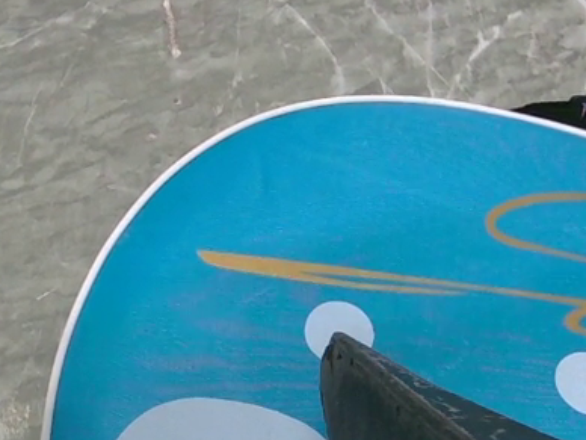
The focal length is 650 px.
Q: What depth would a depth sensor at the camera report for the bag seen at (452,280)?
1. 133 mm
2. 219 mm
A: 2.
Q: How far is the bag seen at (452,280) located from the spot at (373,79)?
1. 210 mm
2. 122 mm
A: 2.
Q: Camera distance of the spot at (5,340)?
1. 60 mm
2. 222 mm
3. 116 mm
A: 2.
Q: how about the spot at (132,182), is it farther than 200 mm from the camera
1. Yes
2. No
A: 1.
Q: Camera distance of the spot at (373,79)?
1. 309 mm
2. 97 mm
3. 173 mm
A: 1.
